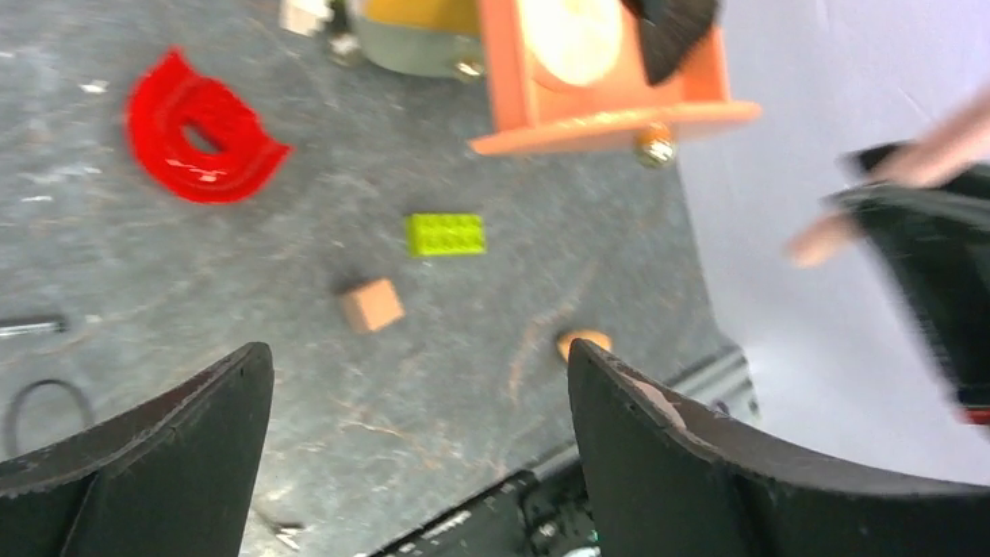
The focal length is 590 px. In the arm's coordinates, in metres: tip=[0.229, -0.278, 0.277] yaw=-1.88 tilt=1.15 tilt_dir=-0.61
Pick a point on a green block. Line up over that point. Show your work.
Green block: at (446, 234)
Where the gripper would land: (186, 377)
Error right in the picture ≈ 0.186 m
Error up in the picture ≈ 0.114 m
Picture right, in the arm's axes = (cos(yaw), sin(yaw)) = (cos(-1.88), sin(-1.88)) = (-0.304, -0.953)
Picture up, in the arm's axes = (-sin(yaw), cos(yaw)) = (0.953, -0.304)
Move = error right × picture right + error up × picture up = 0.186 × (-0.304, -0.953) + 0.114 × (0.953, -0.304) = (0.052, -0.212) m
Target = tip + move = (0.229, -0.278) + (0.052, -0.212) = (0.281, -0.490) m
Length of the move = √(0.052² + (-0.212)²) = 0.218 m
Lined up before the move (within 0.02 m)? 0.218 ≥ 0.02, so no
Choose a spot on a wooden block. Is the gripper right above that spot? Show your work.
Wooden block: at (371, 302)
Where the gripper would land: (186, 377)
Error right in the picture ≈ 0.114 m
Error up in the picture ≈ 0.053 m
Picture right, in the arm's axes = (cos(yaw), sin(yaw)) = (cos(-1.88), sin(-1.88)) = (-0.304, -0.953)
Picture up, in the arm's axes = (-sin(yaw), cos(yaw)) = (0.953, -0.304)
Move = error right × picture right + error up × picture up = 0.114 × (-0.304, -0.953) + 0.053 × (0.953, -0.304) = (0.016, -0.125) m
Target = tip + move = (0.229, -0.278) + (0.016, -0.125) = (0.245, -0.403) m
Length of the move = √(0.016² + (-0.125)²) = 0.126 m
Lined up (within 0.02 m)? 0.126 ≥ 0.02, so no
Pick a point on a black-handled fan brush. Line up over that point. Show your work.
Black-handled fan brush: at (676, 11)
Where the gripper would land: (186, 377)
Error right in the picture ≈ 0.242 m
Error up in the picture ≈ 0.232 m
Picture right, in the arm's axes = (cos(yaw), sin(yaw)) = (cos(-1.88), sin(-1.88)) = (-0.304, -0.953)
Picture up, in the arm's axes = (-sin(yaw), cos(yaw)) = (0.953, -0.304)
Move = error right × picture right + error up × picture up = 0.242 × (-0.304, -0.953) + 0.232 × (0.953, -0.304) = (0.148, -0.301) m
Target = tip + move = (0.229, -0.278) + (0.148, -0.301) = (0.377, -0.579) m
Length of the move = √(0.148² + (-0.301)²) = 0.335 m
Lined up before the move (within 0.02 m)? 0.335 ≥ 0.02, so no
